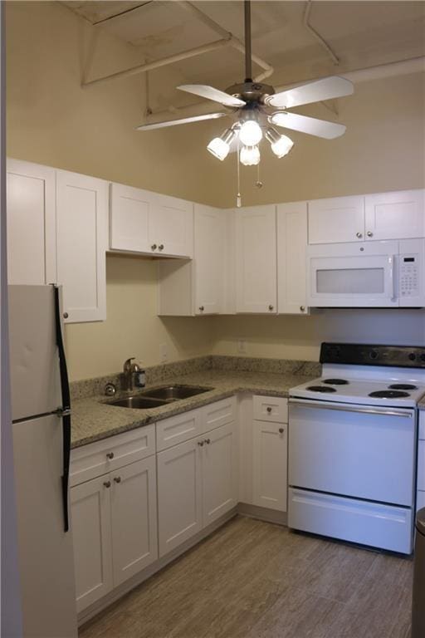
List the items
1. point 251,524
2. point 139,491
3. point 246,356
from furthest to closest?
point 246,356 → point 251,524 → point 139,491

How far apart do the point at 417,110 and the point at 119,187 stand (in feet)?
7.01

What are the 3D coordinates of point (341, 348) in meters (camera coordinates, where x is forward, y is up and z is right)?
(3.77, -0.21, 0.94)

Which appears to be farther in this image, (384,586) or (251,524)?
(251,524)

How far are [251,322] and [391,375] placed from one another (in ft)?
4.02

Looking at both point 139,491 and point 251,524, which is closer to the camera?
point 139,491

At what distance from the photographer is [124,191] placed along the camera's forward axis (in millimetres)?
3023

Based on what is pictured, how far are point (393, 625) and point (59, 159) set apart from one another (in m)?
3.02

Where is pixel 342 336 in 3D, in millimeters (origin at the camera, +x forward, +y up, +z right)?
(3875, -133, 969)

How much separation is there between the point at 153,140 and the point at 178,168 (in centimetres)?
35

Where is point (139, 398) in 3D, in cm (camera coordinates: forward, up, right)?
(340, -52, -48)

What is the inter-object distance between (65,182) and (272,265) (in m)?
1.69

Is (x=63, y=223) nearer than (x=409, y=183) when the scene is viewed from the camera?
Yes

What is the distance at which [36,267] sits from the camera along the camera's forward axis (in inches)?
97.5

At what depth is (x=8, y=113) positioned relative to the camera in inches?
108

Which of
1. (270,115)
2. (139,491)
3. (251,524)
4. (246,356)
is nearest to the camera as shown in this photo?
(270,115)

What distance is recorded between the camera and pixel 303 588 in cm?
275

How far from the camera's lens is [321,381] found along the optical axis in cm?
364

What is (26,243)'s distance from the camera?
2420 millimetres

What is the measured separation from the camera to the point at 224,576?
9.44 feet

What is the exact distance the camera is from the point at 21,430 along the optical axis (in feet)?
6.31

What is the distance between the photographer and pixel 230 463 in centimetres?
352

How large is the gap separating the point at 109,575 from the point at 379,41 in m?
3.68
